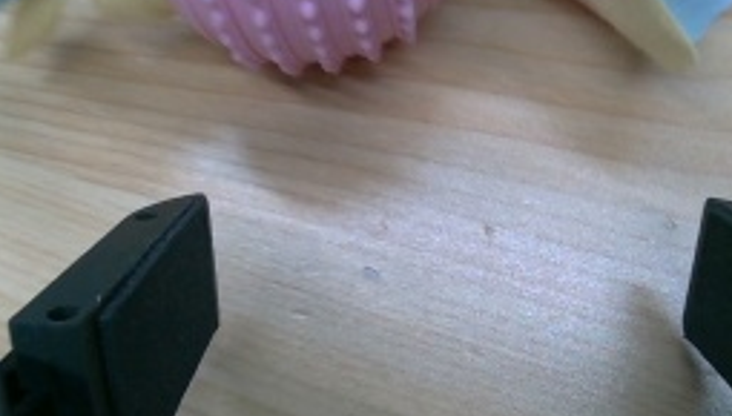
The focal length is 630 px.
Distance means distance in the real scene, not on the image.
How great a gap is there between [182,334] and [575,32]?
99 mm

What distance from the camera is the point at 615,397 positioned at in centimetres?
9.9

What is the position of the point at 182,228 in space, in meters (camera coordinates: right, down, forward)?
(-0.022, 0.002, 0.077)

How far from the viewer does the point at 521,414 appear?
0.099 metres

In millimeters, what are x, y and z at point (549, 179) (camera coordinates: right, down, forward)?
(35, -5, 116)

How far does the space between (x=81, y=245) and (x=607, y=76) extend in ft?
0.350

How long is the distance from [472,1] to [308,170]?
0.053 m

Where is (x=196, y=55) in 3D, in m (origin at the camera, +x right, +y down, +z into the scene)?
(-0.035, -0.032, 0.133)

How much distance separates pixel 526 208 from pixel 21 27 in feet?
0.326

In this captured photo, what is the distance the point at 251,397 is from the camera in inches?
4.06

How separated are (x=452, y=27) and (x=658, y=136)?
0.048m

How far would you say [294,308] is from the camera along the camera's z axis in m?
0.109

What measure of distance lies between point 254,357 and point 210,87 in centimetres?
5.6

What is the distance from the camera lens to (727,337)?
3.17 inches

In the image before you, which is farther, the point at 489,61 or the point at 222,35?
the point at 489,61

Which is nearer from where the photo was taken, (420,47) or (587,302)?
(587,302)

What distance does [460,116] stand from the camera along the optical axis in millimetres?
123

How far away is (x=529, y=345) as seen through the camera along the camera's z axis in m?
0.104

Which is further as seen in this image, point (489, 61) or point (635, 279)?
point (489, 61)

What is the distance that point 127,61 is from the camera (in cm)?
13.4

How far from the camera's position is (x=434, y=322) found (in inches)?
4.19
